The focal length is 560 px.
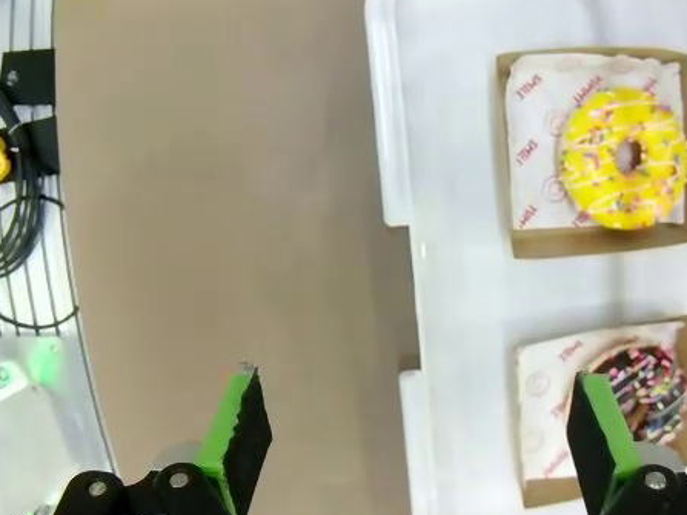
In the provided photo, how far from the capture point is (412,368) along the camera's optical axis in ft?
1.270

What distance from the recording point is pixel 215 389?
40.0 cm

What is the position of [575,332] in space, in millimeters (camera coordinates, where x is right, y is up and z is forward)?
(163, -55, 369)

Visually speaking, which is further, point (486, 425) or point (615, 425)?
point (486, 425)

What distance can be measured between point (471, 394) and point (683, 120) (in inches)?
9.60

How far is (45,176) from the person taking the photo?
0.521 m

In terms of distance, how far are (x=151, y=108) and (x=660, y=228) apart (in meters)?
0.365

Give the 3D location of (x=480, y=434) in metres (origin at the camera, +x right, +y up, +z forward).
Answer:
(0.097, -0.130, 0.384)

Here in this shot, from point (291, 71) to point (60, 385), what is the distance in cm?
43.7

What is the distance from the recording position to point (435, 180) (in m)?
0.359

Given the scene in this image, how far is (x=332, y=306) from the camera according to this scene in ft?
1.261

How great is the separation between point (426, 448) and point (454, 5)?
0.998 feet

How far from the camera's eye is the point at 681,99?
0.321 metres

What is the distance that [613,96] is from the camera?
12.46 inches

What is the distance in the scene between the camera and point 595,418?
4.39 inches

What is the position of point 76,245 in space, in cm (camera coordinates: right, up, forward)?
(-20.4, 0.7, 39.1)

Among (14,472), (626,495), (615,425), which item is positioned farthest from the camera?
(14,472)

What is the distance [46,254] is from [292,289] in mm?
330

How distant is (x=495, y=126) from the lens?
0.352 meters

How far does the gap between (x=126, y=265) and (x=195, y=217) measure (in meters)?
0.066

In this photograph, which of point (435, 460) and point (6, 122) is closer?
point (435, 460)

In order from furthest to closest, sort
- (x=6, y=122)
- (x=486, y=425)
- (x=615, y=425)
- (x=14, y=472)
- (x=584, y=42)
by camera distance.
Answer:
(x=6, y=122) → (x=14, y=472) → (x=486, y=425) → (x=584, y=42) → (x=615, y=425)

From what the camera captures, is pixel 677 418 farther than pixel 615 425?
Yes
